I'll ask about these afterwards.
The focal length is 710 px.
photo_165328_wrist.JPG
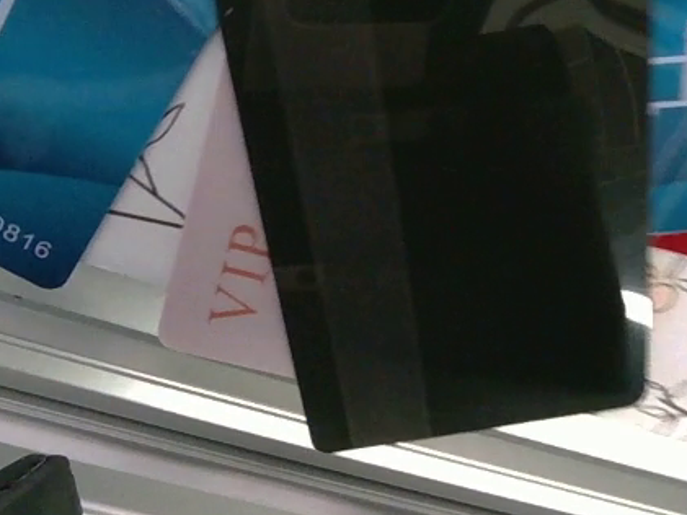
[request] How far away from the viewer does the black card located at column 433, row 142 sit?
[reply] 94 mm
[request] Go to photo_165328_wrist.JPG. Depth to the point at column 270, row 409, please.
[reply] 132 mm
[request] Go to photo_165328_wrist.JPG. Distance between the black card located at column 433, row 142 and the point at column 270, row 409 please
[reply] 63 mm
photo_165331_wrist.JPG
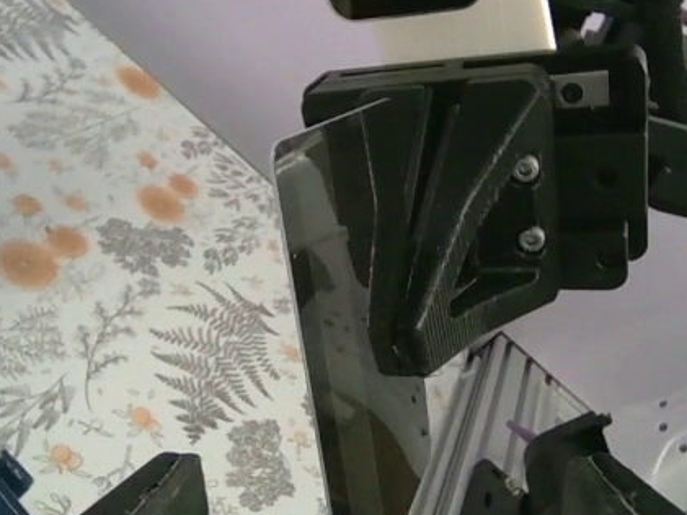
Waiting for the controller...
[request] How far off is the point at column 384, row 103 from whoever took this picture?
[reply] 186 mm
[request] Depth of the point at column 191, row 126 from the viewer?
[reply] 712 mm
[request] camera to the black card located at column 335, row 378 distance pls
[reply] 120 mm
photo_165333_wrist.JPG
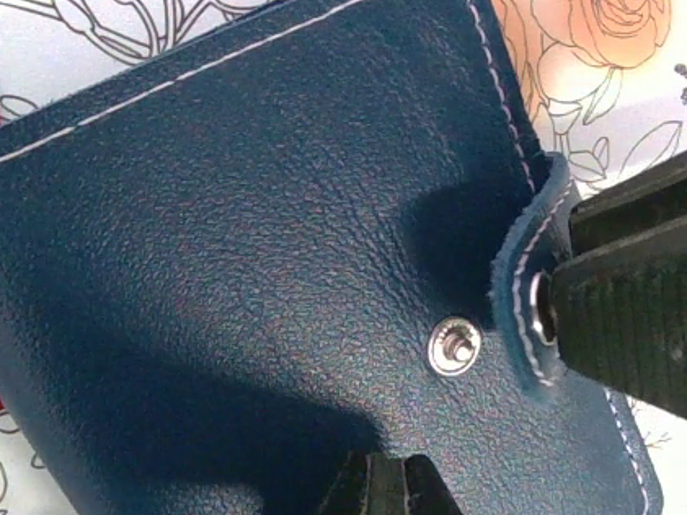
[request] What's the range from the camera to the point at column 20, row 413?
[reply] 81 mm
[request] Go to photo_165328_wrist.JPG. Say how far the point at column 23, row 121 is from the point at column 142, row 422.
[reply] 63 mm
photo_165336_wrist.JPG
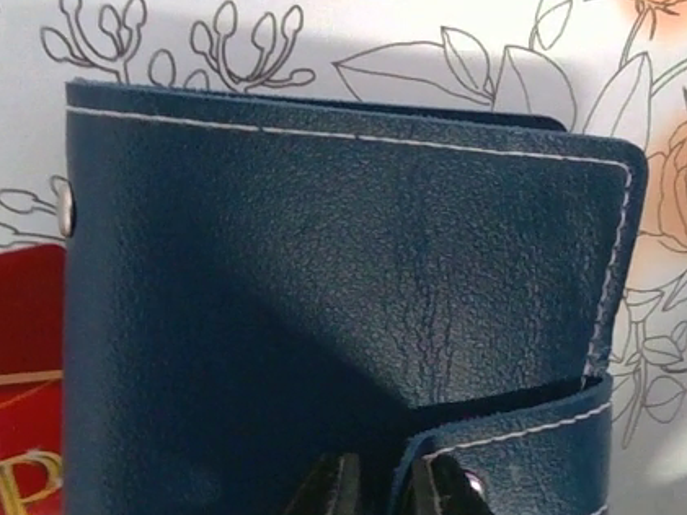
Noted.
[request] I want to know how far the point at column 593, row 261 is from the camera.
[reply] 103 mm
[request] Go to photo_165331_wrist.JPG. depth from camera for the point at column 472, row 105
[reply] 177 mm
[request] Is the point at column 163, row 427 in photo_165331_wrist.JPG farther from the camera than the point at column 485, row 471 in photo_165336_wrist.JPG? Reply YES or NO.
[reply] YES
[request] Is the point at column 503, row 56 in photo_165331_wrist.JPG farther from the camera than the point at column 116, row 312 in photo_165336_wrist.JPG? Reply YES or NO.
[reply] YES
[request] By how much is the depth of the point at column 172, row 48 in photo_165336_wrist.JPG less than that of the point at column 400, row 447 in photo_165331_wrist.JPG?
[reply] 49 mm
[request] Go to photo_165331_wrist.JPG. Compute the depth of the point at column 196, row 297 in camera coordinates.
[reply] 555 mm
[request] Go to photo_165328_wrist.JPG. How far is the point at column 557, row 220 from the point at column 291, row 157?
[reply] 38 mm
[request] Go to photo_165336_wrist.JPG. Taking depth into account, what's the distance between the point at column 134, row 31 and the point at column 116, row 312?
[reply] 38 mm
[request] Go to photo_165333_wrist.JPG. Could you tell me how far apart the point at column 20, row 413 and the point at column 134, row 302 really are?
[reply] 17 mm
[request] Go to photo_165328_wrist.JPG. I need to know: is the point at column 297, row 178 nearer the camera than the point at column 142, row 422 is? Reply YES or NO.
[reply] YES
